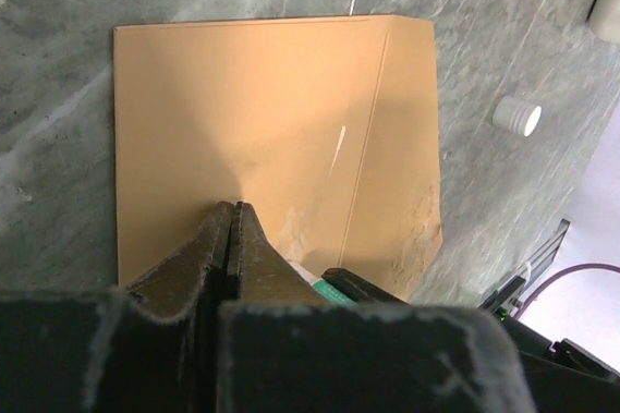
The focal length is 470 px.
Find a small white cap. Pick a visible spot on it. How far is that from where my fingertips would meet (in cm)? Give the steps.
Where the fingertips would meet: pixel (233, 209), depth ≈ 14.9 cm
Small white cap: pixel (517, 114), depth ≈ 28.3 cm
Forward = object depth - fingertip depth = 28.3 - 14.9 = 13.4 cm
Right of the fingertips ≈ 16.6 cm
Down from the fingertips ≈ -4.1 cm
Straight-line distance = sqrt(forward^2 + right^2 + down^2) = sqrt(13.4^2 + 16.6^2 + (-4.1)^2) = 21.7 cm
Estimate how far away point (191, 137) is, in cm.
13.1
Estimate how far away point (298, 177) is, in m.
0.17
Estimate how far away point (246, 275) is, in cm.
8.6
